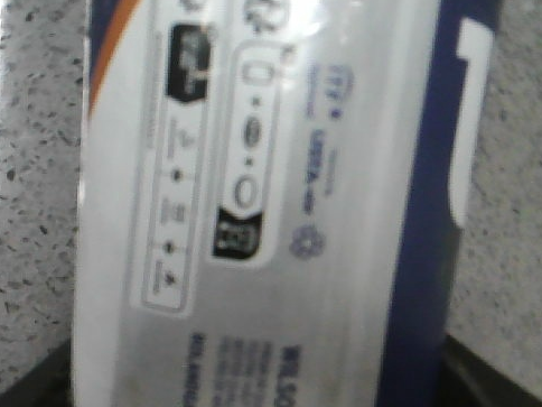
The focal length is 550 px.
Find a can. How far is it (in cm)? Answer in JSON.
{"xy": [282, 114], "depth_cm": 6.0}
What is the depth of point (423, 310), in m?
0.07
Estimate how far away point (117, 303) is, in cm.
6.5
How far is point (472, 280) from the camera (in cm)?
20.2
